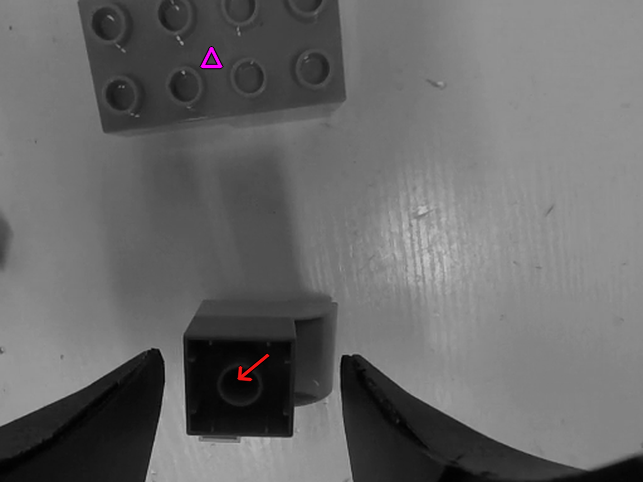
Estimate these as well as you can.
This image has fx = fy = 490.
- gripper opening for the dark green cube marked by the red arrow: 0.030 m
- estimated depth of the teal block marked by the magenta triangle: 0.121 m
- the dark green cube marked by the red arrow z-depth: 0.142 m
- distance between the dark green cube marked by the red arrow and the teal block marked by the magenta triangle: 0.085 m
